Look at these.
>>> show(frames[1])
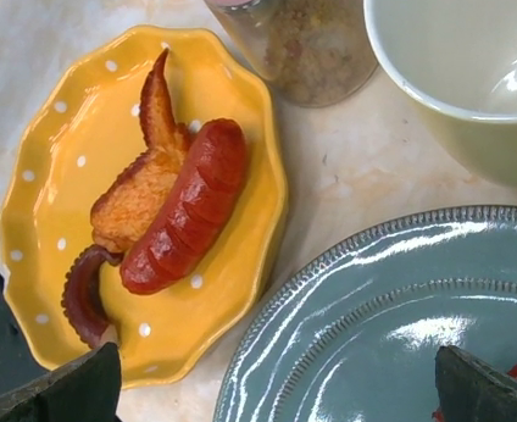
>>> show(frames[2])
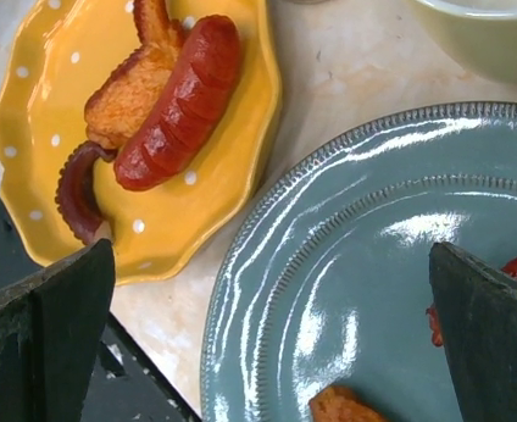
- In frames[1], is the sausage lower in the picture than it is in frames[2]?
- yes
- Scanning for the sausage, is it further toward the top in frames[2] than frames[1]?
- yes
